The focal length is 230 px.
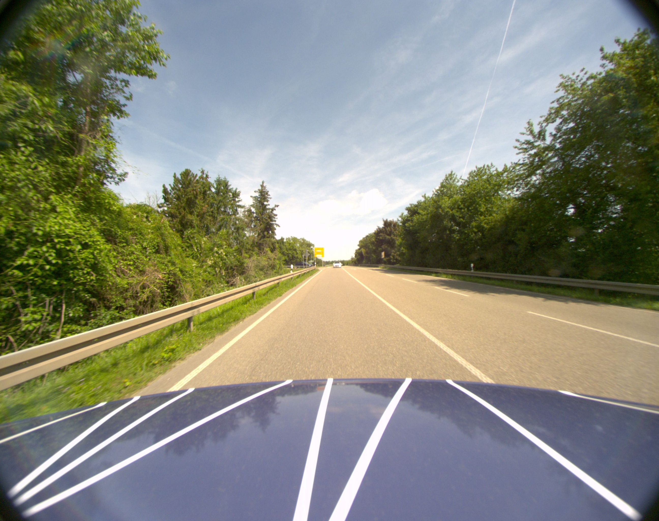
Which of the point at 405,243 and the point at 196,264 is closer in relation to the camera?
the point at 196,264

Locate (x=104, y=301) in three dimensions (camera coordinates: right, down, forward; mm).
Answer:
(-7038, 1194, 7207)

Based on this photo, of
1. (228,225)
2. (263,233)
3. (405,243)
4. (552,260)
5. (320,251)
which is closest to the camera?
(552,260)

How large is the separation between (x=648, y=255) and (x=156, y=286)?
64.6 ft

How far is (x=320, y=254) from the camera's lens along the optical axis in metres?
67.5

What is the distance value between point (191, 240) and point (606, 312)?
75.0 feet

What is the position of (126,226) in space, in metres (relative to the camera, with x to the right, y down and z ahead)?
(-7.35, -1.32, 8.32)

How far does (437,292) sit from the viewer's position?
37.4 ft

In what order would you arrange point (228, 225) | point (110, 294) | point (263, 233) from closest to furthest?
point (110, 294) < point (228, 225) < point (263, 233)

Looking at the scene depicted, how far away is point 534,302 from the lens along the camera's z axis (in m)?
9.00

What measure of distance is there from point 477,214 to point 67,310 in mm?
26646

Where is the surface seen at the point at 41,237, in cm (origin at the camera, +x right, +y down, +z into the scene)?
(-556, -48, 445)

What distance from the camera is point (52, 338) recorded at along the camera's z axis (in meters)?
5.42

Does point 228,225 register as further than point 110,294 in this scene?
Yes

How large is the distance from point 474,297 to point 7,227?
13526 millimetres

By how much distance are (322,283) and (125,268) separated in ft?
36.8

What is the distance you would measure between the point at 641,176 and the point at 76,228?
2060 cm

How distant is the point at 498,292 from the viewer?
11.8 meters

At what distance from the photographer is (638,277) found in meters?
11.1

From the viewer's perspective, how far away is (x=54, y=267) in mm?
4971

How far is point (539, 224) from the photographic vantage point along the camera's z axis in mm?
13441

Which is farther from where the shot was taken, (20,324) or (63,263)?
(63,263)

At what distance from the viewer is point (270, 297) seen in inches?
423
